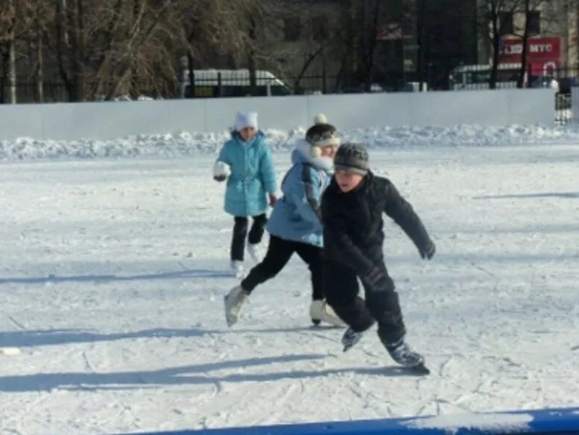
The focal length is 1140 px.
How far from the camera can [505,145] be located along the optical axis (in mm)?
21605

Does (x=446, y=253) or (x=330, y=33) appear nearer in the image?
(x=446, y=253)

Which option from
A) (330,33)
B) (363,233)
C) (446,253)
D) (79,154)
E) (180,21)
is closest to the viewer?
(363,233)

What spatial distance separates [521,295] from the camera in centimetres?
764

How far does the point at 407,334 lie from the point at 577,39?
55629 mm

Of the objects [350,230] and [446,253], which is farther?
[446,253]

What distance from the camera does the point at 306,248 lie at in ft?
21.4

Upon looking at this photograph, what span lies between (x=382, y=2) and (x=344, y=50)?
301 cm

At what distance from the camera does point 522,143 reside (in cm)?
2197

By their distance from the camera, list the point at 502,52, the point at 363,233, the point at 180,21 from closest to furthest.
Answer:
1. the point at 363,233
2. the point at 180,21
3. the point at 502,52

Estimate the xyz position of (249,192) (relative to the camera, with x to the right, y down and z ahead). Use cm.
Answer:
(-28, -18, 811)

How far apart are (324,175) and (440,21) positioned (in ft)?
162

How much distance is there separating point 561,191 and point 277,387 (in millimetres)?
8667

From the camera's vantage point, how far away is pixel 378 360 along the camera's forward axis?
19.8 ft

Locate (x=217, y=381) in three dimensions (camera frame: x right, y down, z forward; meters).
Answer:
(-0.36, 0.82, 5.74)

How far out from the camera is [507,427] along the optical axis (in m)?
2.52

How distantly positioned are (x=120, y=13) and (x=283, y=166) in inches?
597

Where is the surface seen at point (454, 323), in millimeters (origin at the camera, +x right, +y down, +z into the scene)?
(999, 638, 6886)

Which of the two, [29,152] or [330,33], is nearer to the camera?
[29,152]

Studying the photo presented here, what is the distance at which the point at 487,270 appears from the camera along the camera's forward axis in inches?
340

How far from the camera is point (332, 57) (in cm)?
4629

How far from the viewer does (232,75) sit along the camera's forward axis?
36.6 metres

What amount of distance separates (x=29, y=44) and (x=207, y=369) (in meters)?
29.9
